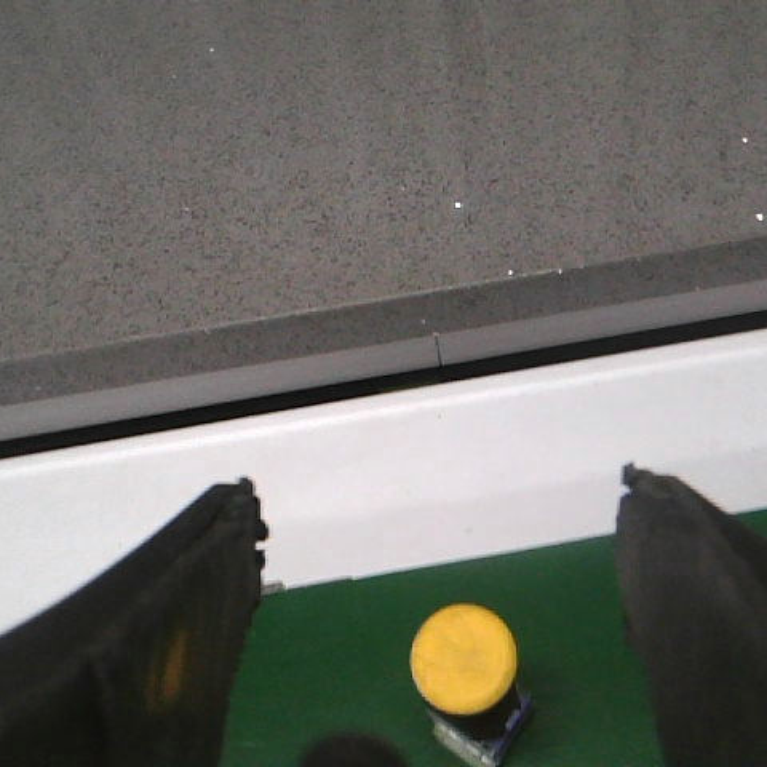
(1) How wide is the yellow button where the fingers would close on it, in cm?
Solution: 3.7 centimeters
(2) Say the depth of the yellow button. [cm]
Solution: 28.0 centimeters
